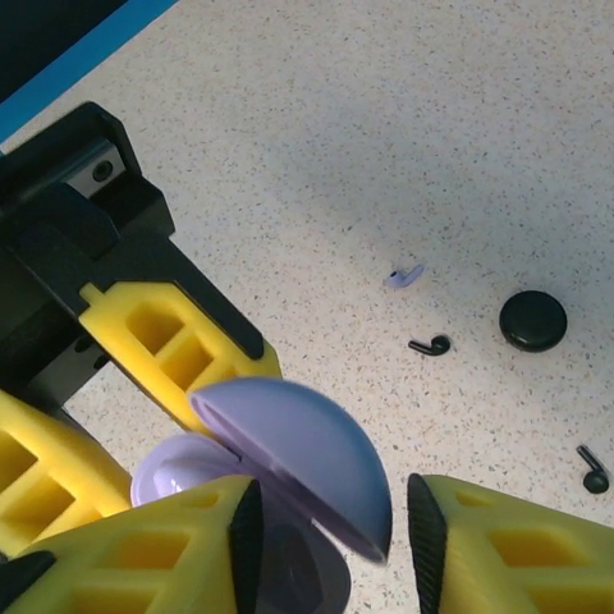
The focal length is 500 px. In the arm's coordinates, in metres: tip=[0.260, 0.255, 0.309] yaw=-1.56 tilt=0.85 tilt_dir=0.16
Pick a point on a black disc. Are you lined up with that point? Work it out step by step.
Black disc: at (534, 319)
Where the gripper would land if it went straight down: (334, 498)
Gap right in the picture ≈ 0.109 m
Gap up in the picture ≈ 0.134 m
Picture right, in the arm's axes = (cos(yaw), sin(yaw)) = (cos(-1.56), sin(-1.56)) = (0.011, -1.000)
Picture up, in the arm's axes = (-sin(yaw), cos(yaw)) = (1.000, 0.011)
Move = gap right × picture right + gap up × picture up = 0.109 × (0.011, -1.000) + 0.134 × (1.000, 0.011) = (0.135, -0.108) m
New position = tip + move = (0.260, 0.255) + (0.135, -0.108) = (0.395, 0.147) m
Length of the move = √(0.135² + (-0.108)²) = 0.173 m
Lined up (within 0.02 m)? 0.173 ≥ 0.02, so no
